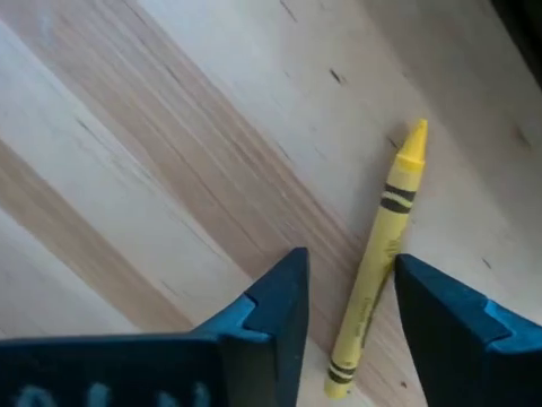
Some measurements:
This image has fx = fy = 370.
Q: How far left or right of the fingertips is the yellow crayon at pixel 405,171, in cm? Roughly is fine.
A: 1 cm right.
